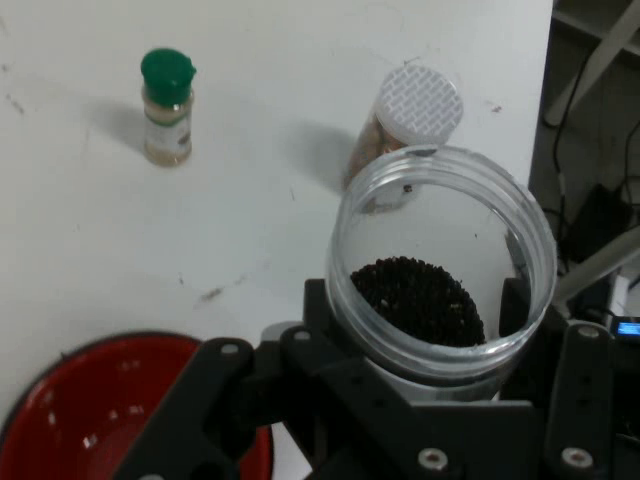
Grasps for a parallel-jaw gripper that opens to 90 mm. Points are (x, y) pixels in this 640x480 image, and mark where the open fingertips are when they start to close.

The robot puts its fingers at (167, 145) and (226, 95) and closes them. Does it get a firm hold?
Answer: No

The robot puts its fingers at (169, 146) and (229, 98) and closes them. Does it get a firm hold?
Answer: No

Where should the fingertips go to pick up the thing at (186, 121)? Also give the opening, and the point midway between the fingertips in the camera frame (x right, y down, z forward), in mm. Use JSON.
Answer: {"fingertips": [[126, 93], [210, 96]], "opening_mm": 60, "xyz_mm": [-113, -108, 453]}

